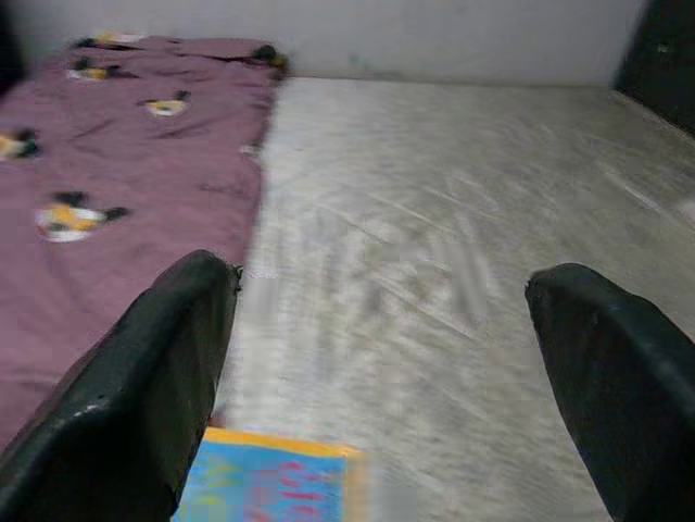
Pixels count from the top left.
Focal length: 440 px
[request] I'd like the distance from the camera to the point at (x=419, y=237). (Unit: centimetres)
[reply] about 74.4 cm
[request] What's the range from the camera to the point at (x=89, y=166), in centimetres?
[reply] about 82.0 cm
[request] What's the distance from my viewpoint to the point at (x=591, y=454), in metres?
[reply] about 0.079 m
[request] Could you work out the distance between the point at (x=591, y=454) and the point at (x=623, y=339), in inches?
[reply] about 1.0 in
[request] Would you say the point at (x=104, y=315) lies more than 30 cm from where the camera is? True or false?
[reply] true
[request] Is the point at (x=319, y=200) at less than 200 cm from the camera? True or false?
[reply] true
